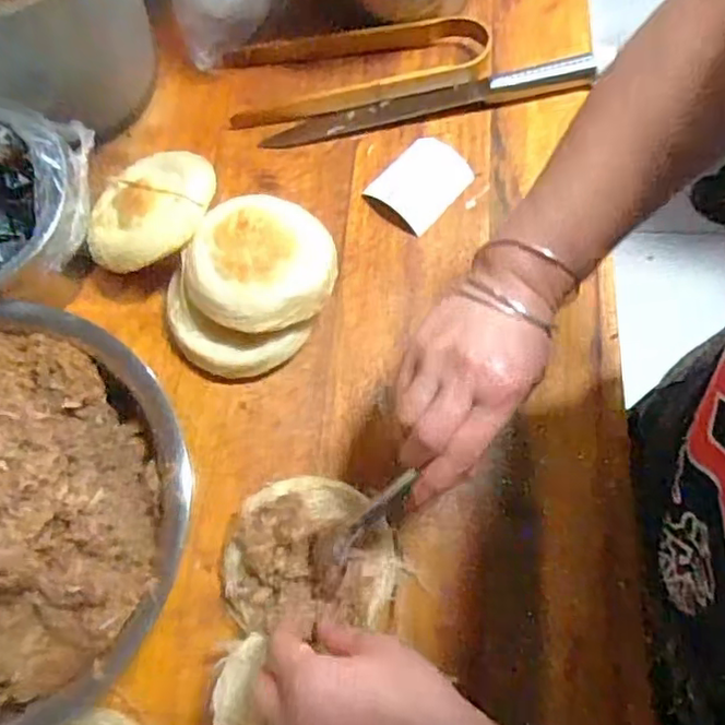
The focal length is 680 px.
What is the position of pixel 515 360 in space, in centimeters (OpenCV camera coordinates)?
(8.6, -0.1, 38.4)

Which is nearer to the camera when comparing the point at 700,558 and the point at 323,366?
the point at 700,558

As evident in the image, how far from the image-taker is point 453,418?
0.386 metres

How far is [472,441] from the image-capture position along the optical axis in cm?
38.6

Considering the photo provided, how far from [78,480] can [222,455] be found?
0.110 metres

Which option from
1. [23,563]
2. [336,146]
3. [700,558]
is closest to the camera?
[700,558]

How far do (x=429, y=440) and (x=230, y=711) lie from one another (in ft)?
0.684

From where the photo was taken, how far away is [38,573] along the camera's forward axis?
0.405 metres

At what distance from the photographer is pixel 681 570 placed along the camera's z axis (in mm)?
344

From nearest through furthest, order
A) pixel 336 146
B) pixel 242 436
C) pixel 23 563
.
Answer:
pixel 23 563 → pixel 242 436 → pixel 336 146

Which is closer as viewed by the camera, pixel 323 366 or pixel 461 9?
pixel 323 366

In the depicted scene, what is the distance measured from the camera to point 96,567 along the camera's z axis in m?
0.427

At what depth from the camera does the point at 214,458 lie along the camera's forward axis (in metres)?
0.520

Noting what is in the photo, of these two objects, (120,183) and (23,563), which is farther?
(120,183)

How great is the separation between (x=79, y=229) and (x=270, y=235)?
0.497 ft

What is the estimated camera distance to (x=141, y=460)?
47.7 centimetres

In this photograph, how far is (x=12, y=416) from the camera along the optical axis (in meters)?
0.428

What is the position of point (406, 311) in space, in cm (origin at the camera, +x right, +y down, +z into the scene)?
(3.6, -4.2, 56.6)

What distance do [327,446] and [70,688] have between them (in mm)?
232

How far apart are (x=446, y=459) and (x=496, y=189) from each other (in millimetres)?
300

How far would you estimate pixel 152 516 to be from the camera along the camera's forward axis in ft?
1.484

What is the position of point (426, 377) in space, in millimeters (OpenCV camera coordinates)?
(37, 9, 395)

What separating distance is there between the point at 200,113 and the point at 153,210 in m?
0.149
